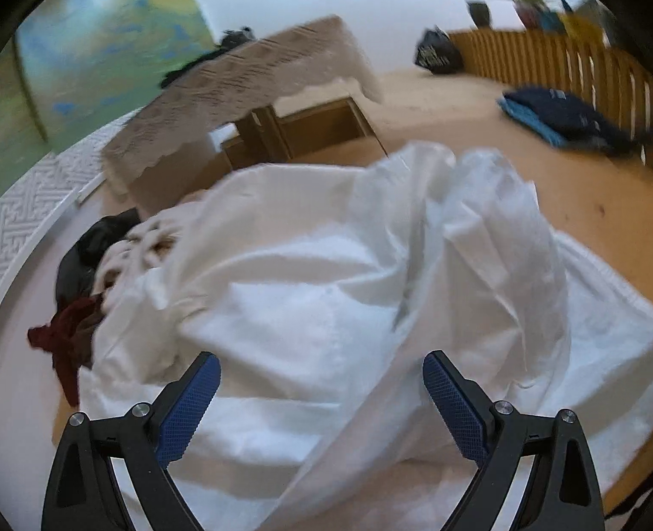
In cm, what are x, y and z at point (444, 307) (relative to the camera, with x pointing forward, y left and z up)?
(12.3, -6.0, -2.1)

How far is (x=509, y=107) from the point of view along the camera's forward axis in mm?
429

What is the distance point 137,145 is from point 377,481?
834 mm

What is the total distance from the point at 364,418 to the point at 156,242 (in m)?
0.328

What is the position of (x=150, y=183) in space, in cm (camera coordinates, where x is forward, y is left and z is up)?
(70.7, 58.8, 28.3)

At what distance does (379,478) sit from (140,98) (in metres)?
1.197

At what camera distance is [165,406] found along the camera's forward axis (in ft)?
0.214

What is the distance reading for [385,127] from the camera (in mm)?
576

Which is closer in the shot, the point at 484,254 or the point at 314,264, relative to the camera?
the point at 484,254

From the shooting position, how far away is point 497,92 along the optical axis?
0.664m

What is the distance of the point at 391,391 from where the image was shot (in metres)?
0.109

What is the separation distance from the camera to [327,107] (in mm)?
1066

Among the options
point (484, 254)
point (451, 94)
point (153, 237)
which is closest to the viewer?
point (484, 254)

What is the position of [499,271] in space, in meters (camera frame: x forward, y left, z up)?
(0.126, -0.098, -0.003)

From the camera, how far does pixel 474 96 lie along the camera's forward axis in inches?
25.32

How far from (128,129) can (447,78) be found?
1337 mm

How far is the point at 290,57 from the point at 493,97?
0.684m

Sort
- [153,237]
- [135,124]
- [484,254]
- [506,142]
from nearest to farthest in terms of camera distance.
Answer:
[484,254] < [153,237] < [506,142] < [135,124]

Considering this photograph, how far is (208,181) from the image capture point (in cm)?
105.0

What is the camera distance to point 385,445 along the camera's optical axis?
10.1cm

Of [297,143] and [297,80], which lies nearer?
[297,80]

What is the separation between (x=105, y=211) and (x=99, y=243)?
1.115 feet
